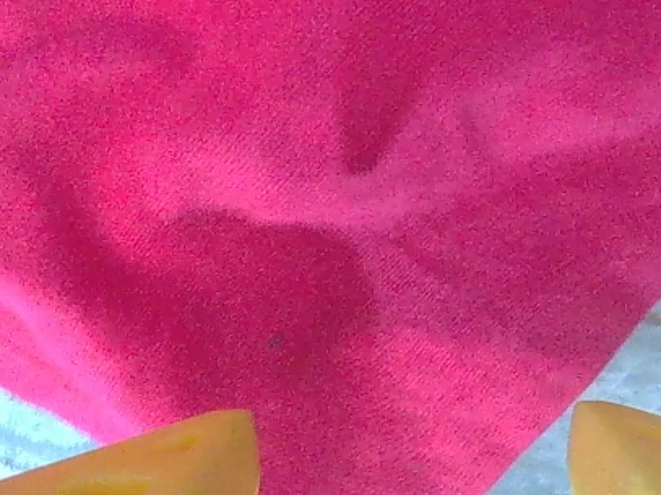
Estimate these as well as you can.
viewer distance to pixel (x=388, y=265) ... 11.1 centimeters
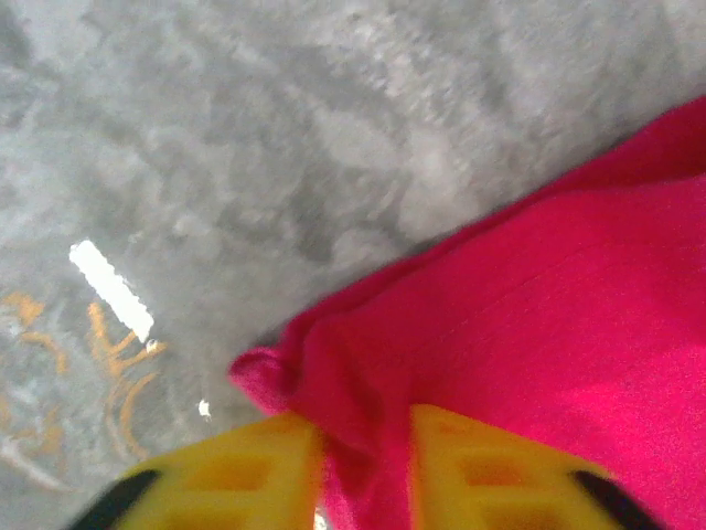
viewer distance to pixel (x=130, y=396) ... 8.6 centimeters
